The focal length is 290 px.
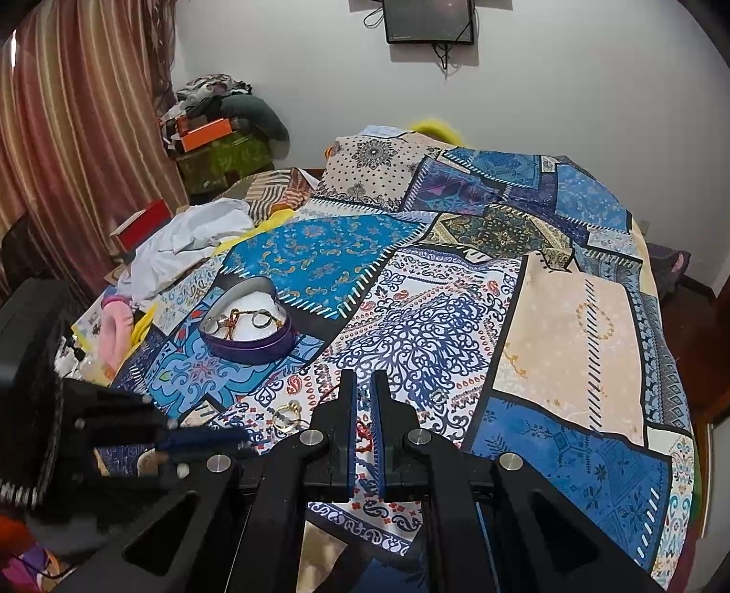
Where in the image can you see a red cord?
(363, 435)

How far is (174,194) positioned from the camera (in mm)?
1520

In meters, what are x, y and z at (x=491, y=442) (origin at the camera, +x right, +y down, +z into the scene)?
(0.084, 0.095, 0.163)

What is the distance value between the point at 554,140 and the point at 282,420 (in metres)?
1.532

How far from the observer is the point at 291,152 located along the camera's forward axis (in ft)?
5.515

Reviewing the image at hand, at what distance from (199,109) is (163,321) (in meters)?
1.450

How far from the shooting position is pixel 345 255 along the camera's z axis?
0.384 m

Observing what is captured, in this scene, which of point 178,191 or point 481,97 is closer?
point 481,97

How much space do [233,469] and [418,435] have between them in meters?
0.053

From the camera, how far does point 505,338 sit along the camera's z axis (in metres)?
0.234

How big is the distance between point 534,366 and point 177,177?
2.015 m

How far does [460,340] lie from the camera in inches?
8.96

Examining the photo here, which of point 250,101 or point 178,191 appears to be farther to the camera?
point 178,191

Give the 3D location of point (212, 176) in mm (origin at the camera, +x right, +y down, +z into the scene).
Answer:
(-872, -701, 1432)

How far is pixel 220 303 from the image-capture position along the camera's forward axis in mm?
304

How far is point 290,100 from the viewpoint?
4.649 ft

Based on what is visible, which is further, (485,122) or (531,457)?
(485,122)

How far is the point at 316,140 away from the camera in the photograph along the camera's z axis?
5.146 ft
